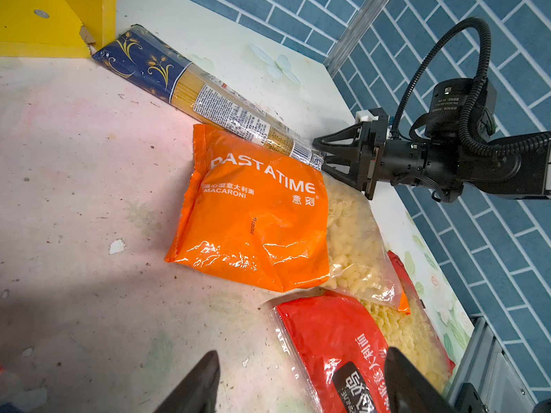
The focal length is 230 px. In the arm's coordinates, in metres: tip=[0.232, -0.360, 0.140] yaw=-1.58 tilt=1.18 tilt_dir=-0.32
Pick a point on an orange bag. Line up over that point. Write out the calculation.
Orange bag: pixel (252, 239)
Spot straight below the gripper: (195, 380)
Offset right in the picture ≈ 0.012 m
Offset up in the picture ≈ 0.099 m
Picture right, in the arm's axes = (cos(yaw), sin(yaw)) = (cos(-1.58), sin(-1.58)) = (-0.009, -1.000)
Picture up, in the arm's axes = (-sin(yaw), cos(yaw)) = (1.000, -0.009)
Move = offset right × picture right + offset up × picture up = 0.012 × (-0.009, -1.000) + 0.099 × (1.000, -0.009) = (0.099, -0.013) m
Target = tip + move = (0.232, -0.360) + (0.099, -0.013) = (0.331, -0.373) m
Distance to move = √(0.099² + (-0.013)²) = 0.100 m
Lined up already (within 0.02 m)? 0.100 ≥ 0.02, so no
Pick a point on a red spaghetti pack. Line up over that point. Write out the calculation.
Red spaghetti pack: pixel (327, 327)
Spot straight below the gripper: (195, 380)
Offset right in the picture ≈ 0.106 m
Offset up in the picture ≈ 0.042 m
Picture right, in the arm's axes = (cos(yaw), sin(yaw)) = (cos(-1.58), sin(-1.58)) = (-0.009, -1.000)
Picture up, in the arm's axes = (-sin(yaw), cos(yaw)) = (1.000, -0.009)
Move = offset right × picture right + offset up × picture up = 0.106 × (-0.009, -1.000) + 0.042 × (1.000, -0.009) = (0.041, -0.106) m
Target = tip + move = (0.232, -0.360) + (0.041, -0.106) = (0.273, -0.466) m
Distance to move = √(0.041² + (-0.106)²) = 0.114 m
Lined up already (within 0.02 m)? 0.114 ≥ 0.02, so no
